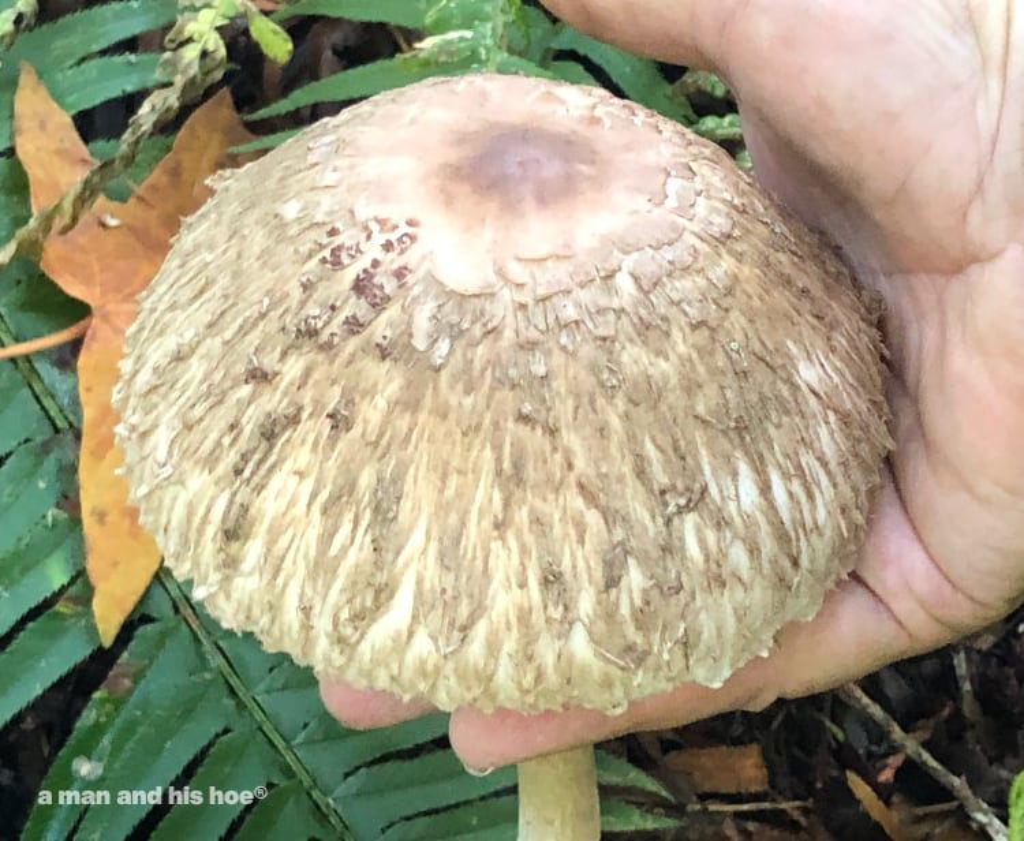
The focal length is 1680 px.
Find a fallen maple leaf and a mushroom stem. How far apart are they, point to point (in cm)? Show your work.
Fallen maple leaf: pixel (112, 295), depth ≈ 34.1 cm
Mushroom stem: pixel (559, 797), depth ≈ 32.1 cm
Offset across the image ≈ 13.2 cm
Depth offset = 34.1 - 32.1 = 2.0 cm
Distance = √(offset across the image² + depth offset²) = √(13.2² + 2.0²) = 13.4 cm
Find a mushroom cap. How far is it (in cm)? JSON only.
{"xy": [503, 403], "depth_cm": 25.1}
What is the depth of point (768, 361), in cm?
26.2
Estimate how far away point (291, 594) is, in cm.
25.3
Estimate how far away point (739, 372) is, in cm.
25.9
